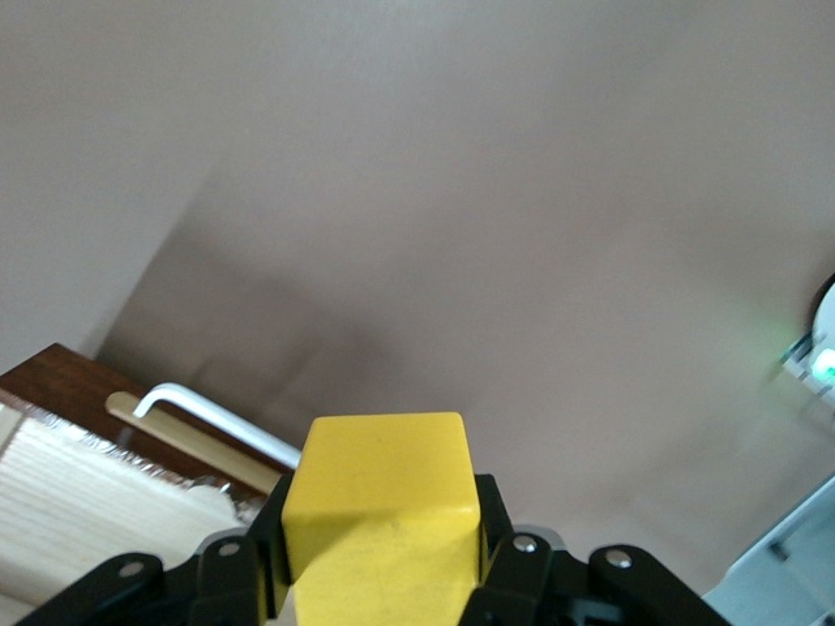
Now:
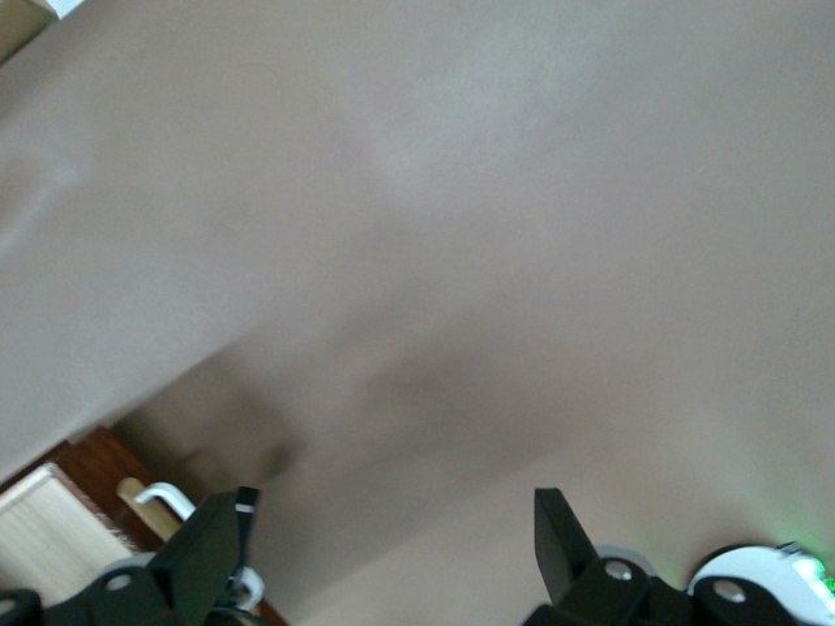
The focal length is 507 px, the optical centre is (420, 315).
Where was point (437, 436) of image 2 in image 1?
[474, 242]
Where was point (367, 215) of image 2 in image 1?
out of view
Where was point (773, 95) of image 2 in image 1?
out of view
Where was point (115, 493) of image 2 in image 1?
[105, 412]
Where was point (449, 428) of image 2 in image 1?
[485, 227]
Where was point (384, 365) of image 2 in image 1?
[381, 172]
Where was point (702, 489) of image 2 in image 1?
[803, 204]
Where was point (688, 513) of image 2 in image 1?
[792, 240]
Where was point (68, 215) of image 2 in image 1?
out of view
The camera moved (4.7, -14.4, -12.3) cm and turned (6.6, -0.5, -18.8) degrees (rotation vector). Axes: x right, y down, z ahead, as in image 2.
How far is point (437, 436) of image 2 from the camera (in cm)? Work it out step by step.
In image 1: (474, 242)
Lens distortion: small
Corrected for the turn = (474, 242) rotated by (-6.6, 0.5, 18.8) degrees = (489, 322)
Parallax in y = 322 − 436 = -114 px
Pixels from centre = 322 − 315 = 7 px
Depth = (focal length × move down − pixels from centre × move ahead) ÷ parallax = (507 × (-14.4) − 7 × (-12.3)) ÷ (-114) = (-7300.8 − (-86.1)) ÷ (-114) = -7214.7 ÷ (-114) = 63.3 cm
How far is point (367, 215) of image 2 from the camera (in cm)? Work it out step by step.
In image 1: out of view, so can't triangulate
Depth by eye ≈ 55.9 cm
